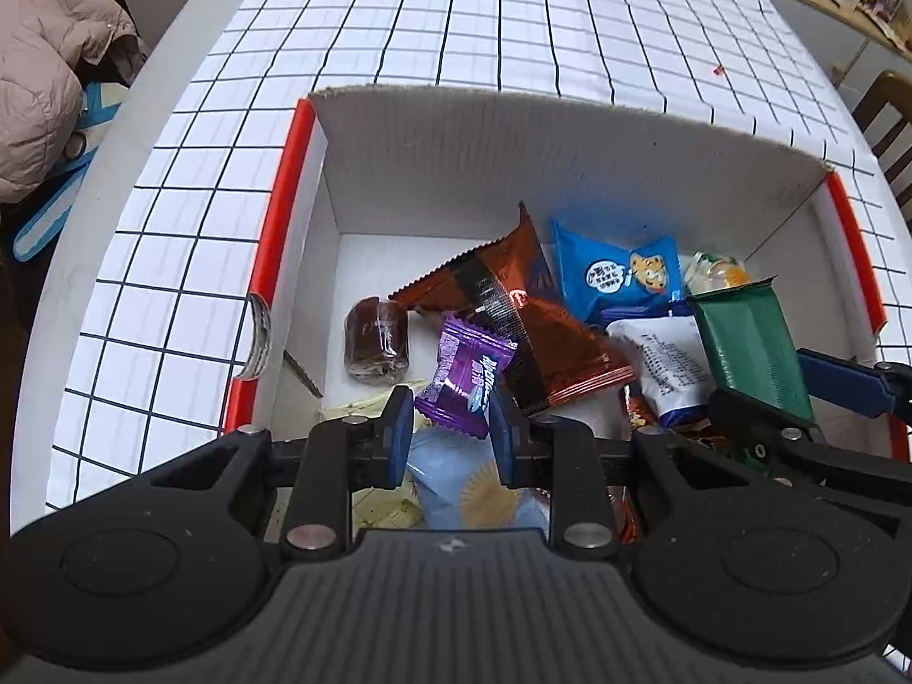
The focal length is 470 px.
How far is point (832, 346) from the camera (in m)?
0.188
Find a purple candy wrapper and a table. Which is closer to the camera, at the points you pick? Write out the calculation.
Purple candy wrapper: pixel (470, 376), depth ≈ 16.4 cm
Table: pixel (141, 256), depth ≈ 26.1 cm
Compare the depths: 16.4 < 26.1
Answer: purple candy wrapper
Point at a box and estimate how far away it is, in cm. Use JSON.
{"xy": [569, 143], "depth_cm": 20.6}
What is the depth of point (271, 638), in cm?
4.0
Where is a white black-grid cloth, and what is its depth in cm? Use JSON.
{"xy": [519, 23], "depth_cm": 38.5}
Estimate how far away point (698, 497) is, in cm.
6.3
